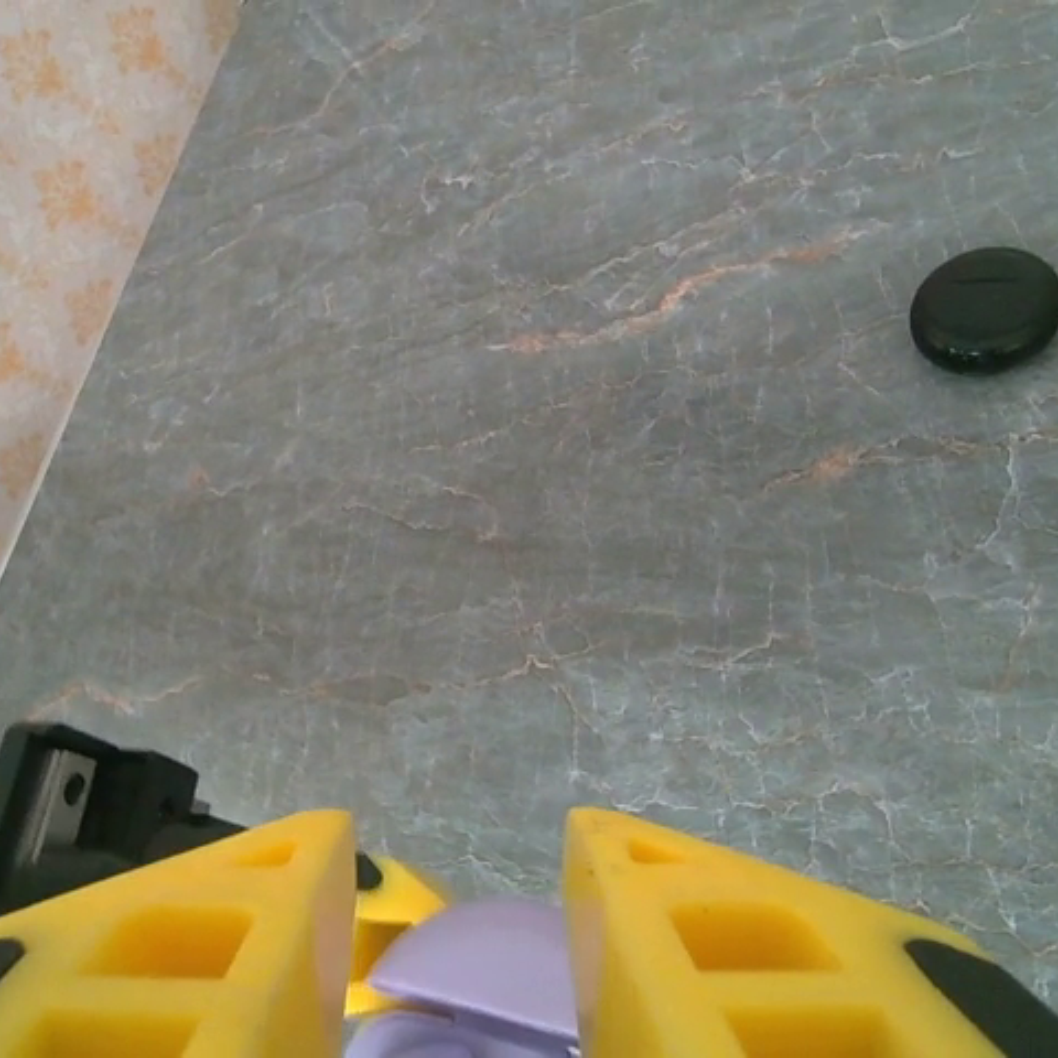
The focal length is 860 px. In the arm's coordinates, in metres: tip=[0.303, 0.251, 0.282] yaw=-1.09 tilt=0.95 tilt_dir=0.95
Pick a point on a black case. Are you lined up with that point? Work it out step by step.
Black case: pixel (988, 309)
Where the gripper would land if lowered straight down: (860, 844)
Error right in the picture ≈ 0.076 m
Error up in the picture ≈ 0.183 m
Picture right, in the arm's axes = (cos(yaw), sin(yaw)) = (cos(-1.09), sin(-1.09)) = (0.462, -0.887)
Picture up, in the arm's axes = (-sin(yaw), cos(yaw)) = (0.887, 0.462)
Move = error right × picture right + error up × picture up = 0.076 × (0.462, -0.887) + 0.183 × (0.887, 0.462) = (0.197, 0.017) m
Goal = tip + move = (0.303, 0.251) + (0.197, 0.017) = (0.500, 0.268) m
Length of the move = √(0.197² + 0.017²) = 0.198 m
Lined up (within 0.02 m)? 0.198 ≥ 0.02, so no
